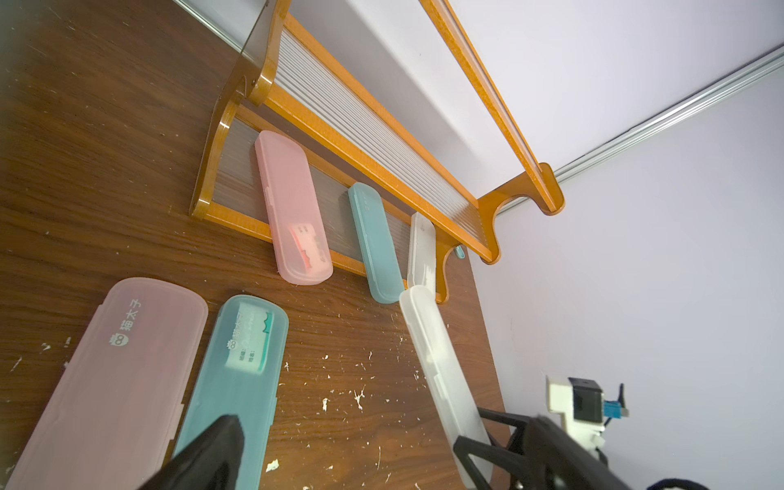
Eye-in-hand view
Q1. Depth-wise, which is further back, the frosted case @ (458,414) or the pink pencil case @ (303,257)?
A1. pink pencil case

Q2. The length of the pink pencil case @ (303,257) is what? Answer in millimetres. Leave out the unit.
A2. 225

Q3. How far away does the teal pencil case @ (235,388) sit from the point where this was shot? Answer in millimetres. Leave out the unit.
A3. 271

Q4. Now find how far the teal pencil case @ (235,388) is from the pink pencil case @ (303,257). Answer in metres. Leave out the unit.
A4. 0.155

